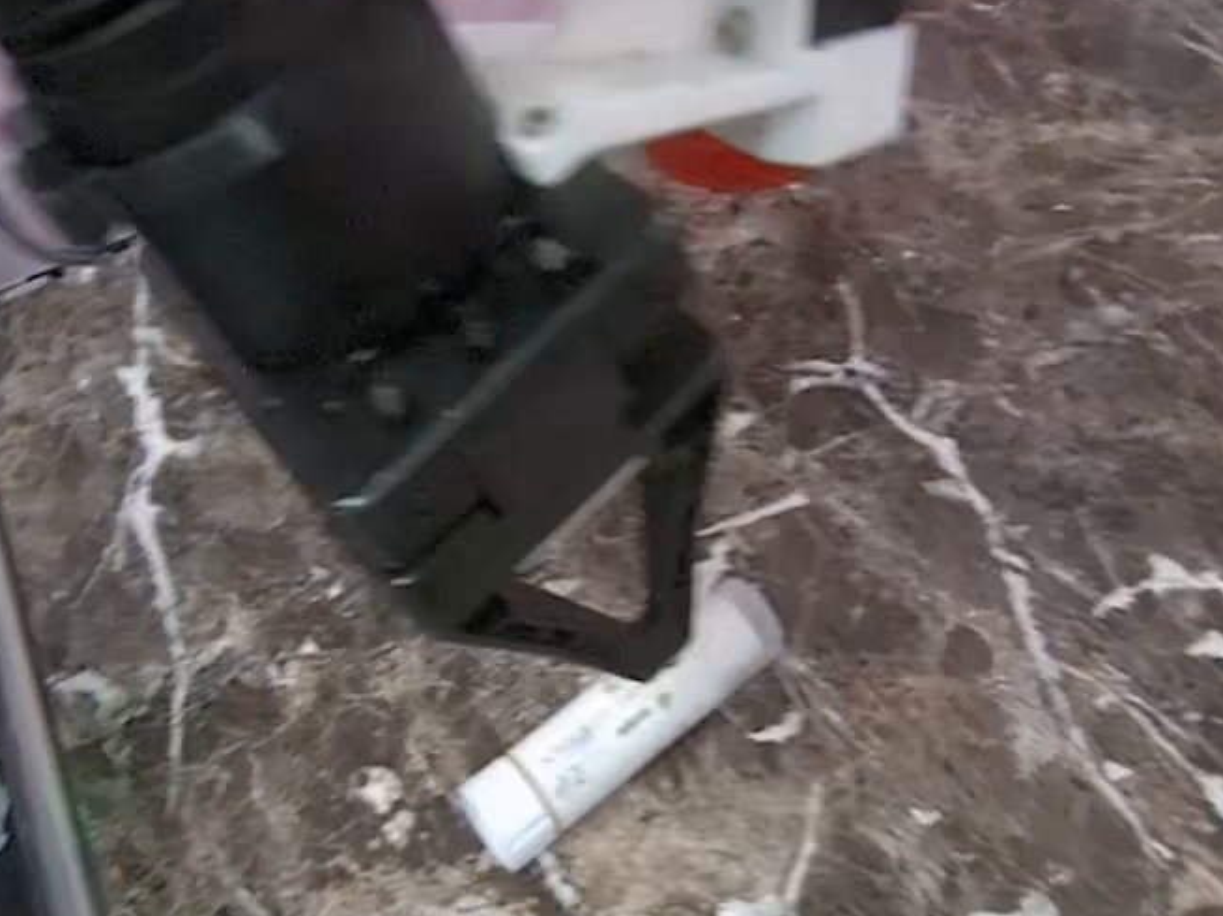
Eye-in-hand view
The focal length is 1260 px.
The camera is 30.2 cm above the tabletop.
